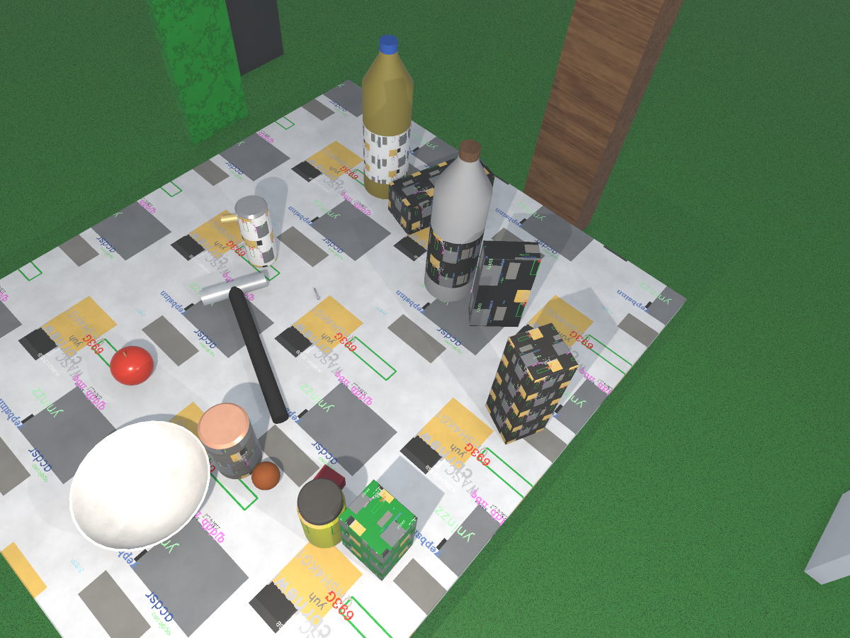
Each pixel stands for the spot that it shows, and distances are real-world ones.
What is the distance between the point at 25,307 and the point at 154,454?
37.3 cm

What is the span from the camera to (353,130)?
1.330 metres

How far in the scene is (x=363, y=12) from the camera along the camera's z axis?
324.2 centimetres

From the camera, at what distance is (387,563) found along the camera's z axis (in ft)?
2.531

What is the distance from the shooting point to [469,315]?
1073 millimetres

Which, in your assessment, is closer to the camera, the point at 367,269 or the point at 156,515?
the point at 156,515

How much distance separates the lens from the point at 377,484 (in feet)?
2.523

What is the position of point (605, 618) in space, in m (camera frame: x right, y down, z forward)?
(0.493, 0.815, 1.678)

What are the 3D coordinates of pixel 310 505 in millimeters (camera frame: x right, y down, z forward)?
(-140, 229, 757)

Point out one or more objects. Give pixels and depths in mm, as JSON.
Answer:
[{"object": "bottle", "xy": [457, 225], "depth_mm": 930}]

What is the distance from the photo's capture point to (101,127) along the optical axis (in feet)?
8.588

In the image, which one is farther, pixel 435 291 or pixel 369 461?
pixel 435 291

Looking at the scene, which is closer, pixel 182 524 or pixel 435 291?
pixel 182 524

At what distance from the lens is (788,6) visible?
3576mm

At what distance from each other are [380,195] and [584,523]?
46.43 inches

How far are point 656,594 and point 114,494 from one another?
4.844ft

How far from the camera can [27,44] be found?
290.0cm

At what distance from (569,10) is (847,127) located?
152.2 cm
